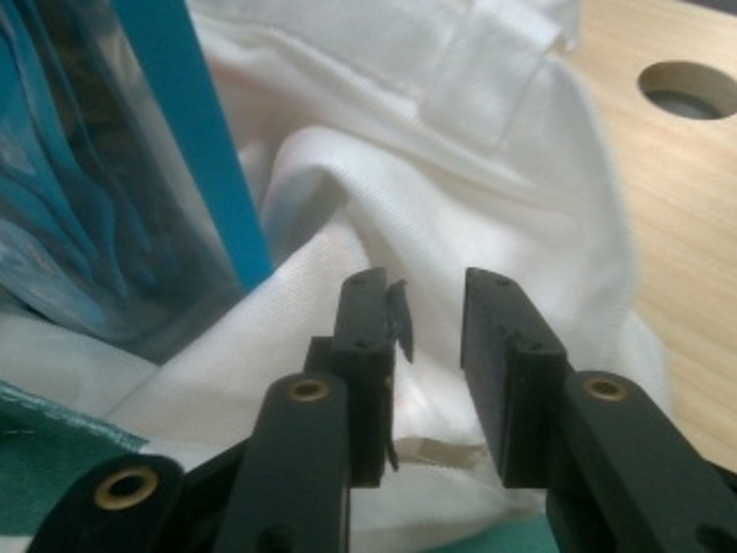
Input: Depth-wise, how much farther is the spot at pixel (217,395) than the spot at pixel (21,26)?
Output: 2.5 cm
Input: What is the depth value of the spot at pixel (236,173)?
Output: 10.6 cm
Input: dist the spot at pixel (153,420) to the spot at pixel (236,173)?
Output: 5.3 cm
